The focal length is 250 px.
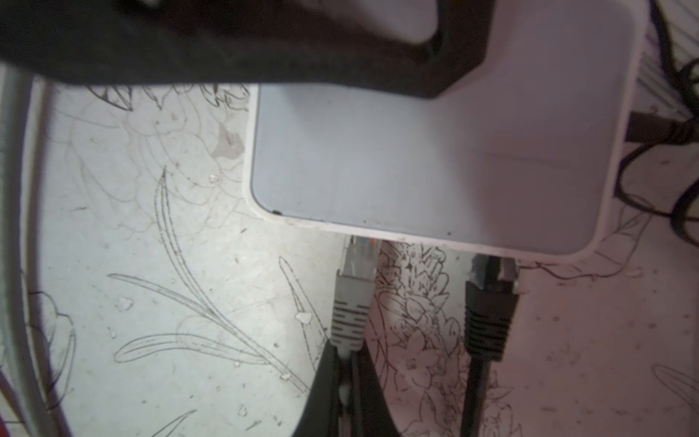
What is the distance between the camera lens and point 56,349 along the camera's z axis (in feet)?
0.343

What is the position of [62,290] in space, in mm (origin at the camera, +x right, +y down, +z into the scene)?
(-117, 30, 102)

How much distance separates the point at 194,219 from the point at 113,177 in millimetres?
36

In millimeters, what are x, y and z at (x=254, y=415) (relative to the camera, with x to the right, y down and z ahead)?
(-37, 79, 102)

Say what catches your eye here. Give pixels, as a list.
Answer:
- grey-booted plug (354, 272)
- black plug (490, 306)

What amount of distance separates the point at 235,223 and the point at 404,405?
0.095 metres

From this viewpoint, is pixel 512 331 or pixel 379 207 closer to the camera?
pixel 379 207

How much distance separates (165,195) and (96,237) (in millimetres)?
34

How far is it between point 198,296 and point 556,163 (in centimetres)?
12.8

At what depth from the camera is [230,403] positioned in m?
0.102

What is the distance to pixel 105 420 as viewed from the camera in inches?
4.18

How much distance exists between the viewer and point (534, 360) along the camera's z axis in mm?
94

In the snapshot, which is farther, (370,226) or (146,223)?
(146,223)

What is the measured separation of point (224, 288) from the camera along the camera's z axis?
9.9 cm

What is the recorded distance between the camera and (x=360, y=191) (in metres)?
0.067

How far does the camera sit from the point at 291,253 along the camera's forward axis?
0.315 ft

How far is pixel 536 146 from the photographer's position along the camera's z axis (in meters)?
0.067
